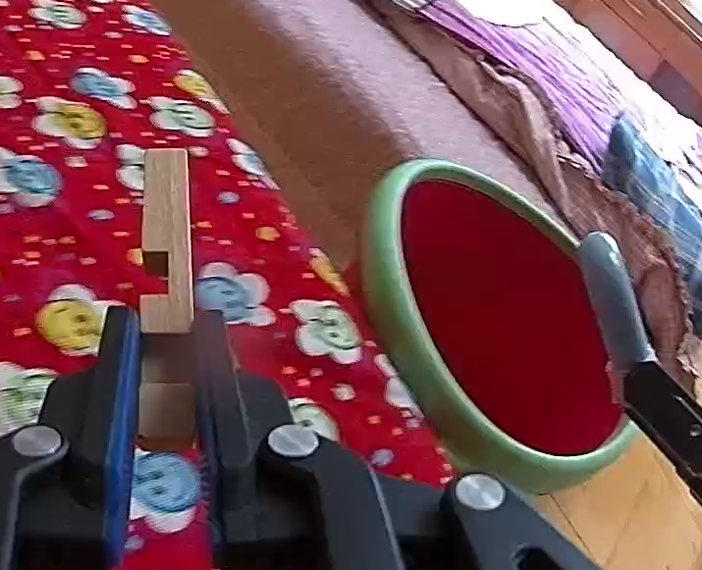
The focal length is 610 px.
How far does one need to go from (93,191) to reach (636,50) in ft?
9.887

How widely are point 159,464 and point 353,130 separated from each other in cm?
66.0

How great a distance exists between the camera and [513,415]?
509 mm

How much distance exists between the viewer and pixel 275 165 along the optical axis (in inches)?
35.64

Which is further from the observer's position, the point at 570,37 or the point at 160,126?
the point at 570,37

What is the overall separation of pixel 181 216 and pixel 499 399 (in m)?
0.446

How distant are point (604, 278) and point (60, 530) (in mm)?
211

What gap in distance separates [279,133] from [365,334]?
63.9 cm

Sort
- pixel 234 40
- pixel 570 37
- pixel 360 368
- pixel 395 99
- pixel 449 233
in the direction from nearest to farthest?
1. pixel 360 368
2. pixel 449 233
3. pixel 395 99
4. pixel 234 40
5. pixel 570 37

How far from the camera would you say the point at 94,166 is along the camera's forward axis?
28.4 centimetres

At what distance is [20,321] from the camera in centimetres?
21.2

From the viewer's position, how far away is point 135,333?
0.331 ft

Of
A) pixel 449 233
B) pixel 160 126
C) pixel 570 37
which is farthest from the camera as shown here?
pixel 570 37

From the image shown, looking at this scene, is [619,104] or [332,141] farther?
[619,104]

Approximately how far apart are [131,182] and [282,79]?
2.018 ft

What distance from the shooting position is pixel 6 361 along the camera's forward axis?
20.0 centimetres

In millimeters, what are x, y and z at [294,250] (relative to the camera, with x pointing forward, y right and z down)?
(317, -30, -18)

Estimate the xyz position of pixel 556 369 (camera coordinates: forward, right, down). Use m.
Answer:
(0.485, 0.174, 0.074)

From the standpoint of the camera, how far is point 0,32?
0.304 m

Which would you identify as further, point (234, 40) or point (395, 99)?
point (234, 40)

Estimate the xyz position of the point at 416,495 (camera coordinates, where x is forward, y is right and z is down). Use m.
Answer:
(0.078, 0.010, 0.028)

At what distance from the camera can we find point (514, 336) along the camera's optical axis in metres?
0.515

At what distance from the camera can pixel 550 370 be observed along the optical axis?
490mm
